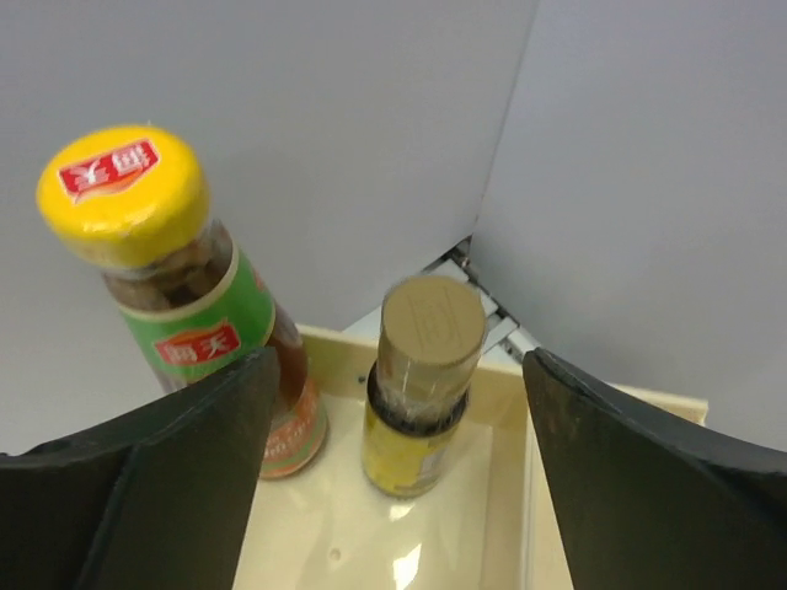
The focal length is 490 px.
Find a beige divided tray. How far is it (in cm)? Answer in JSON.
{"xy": [324, 529], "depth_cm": 23.8}
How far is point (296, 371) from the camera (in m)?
0.18
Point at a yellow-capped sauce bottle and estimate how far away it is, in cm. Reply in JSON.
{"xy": [124, 197], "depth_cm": 9.3}
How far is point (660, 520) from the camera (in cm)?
7.3
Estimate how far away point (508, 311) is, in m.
0.35
